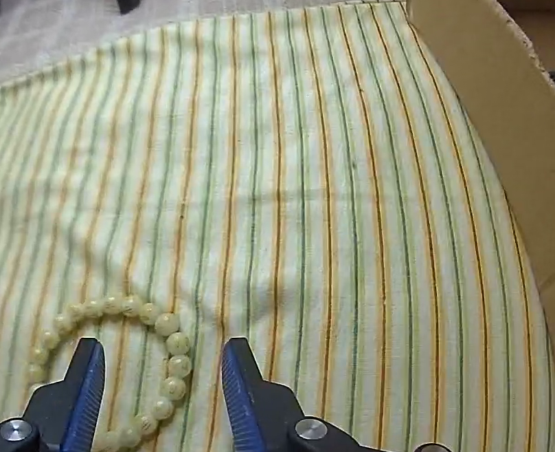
farther item, the spot at pixel (80, 62) vs the spot at pixel (197, 152) ... The spot at pixel (80, 62).
the spot at pixel (411, 91) distance to camera ... 18 centimetres.
the spot at pixel (275, 252) observed depth ... 15 centimetres.
the spot at pixel (426, 327)/the spot at pixel (391, 55) closer to camera ... The spot at pixel (426, 327).
